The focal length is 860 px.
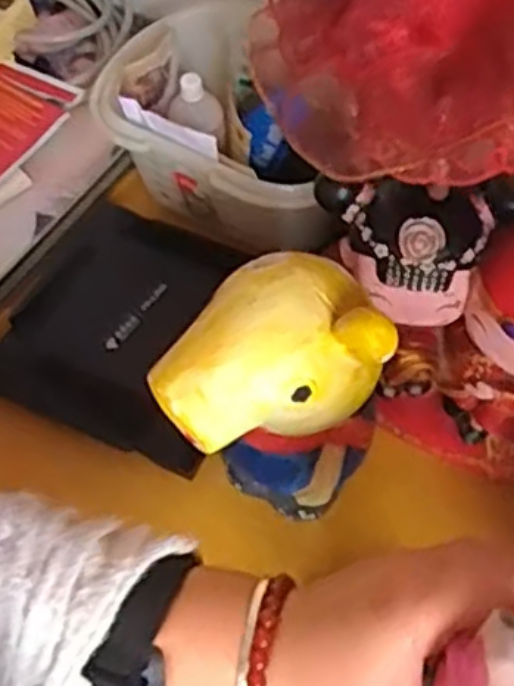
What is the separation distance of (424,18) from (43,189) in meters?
0.428

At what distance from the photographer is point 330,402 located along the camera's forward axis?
431mm

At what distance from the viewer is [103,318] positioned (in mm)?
630

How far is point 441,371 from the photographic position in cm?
53.5

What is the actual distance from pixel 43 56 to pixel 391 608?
2.109ft

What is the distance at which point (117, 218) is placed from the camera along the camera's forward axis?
2.267ft

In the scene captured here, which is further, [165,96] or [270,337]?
[165,96]

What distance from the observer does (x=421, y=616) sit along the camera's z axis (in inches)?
12.66

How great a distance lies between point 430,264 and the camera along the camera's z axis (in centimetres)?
45.6

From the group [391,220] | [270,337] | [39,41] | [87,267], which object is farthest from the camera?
[39,41]

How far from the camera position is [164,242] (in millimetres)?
666

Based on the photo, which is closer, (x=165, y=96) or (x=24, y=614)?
(x=24, y=614)

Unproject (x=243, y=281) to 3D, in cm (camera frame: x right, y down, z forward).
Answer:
(-0.6, -3.2, 43.8)

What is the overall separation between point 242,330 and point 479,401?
0.618 ft

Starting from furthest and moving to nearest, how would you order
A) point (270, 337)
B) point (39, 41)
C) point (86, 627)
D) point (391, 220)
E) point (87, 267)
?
point (39, 41) → point (87, 267) → point (391, 220) → point (270, 337) → point (86, 627)

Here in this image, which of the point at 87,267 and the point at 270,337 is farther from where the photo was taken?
the point at 87,267

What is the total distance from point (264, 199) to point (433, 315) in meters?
0.181

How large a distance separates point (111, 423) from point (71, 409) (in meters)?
0.035

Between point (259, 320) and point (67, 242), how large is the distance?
1.044 ft

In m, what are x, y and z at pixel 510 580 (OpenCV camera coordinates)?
(0.090, 0.084, 0.311)

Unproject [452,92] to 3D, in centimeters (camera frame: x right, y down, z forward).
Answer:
(8.5, -11.0, 36.4)

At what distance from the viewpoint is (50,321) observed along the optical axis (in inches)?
24.97

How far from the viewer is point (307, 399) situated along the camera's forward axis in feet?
1.397
